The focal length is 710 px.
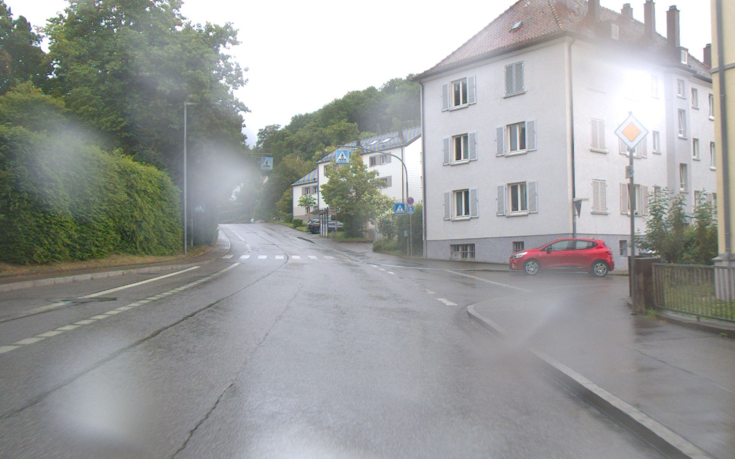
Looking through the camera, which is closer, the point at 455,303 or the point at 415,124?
the point at 455,303

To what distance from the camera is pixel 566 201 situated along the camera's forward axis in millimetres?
31328

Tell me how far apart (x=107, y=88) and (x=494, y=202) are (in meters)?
21.9

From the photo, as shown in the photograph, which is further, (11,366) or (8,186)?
(8,186)

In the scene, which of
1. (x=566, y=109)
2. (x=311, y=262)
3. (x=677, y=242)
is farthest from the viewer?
(x=311, y=262)

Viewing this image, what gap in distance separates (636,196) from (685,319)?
26780 mm

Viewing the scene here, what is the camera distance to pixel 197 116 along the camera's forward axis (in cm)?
4018

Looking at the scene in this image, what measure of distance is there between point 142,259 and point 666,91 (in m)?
27.3

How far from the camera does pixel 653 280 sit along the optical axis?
1127 cm

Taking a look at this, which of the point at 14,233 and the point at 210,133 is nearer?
the point at 14,233

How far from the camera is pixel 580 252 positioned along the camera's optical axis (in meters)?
27.1

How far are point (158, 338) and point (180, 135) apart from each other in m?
31.5

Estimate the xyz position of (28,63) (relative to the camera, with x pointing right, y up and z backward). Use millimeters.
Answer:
(-18526, 8644, -39543)

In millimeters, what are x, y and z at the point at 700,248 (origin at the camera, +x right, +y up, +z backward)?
(7913, -427, -16604)

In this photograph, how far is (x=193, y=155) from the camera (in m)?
40.9

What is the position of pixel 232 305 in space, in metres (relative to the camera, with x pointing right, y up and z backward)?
(-2.74, -1.48, -14.50)

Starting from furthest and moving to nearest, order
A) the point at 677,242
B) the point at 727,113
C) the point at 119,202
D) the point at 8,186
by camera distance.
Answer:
the point at 119,202 > the point at 8,186 > the point at 677,242 > the point at 727,113

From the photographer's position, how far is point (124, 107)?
40606 mm

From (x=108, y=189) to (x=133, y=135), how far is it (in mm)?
12148

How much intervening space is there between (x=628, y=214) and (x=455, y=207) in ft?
28.0

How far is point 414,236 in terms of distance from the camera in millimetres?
39357

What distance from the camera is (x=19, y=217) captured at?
70.4 feet

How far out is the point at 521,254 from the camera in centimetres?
2752
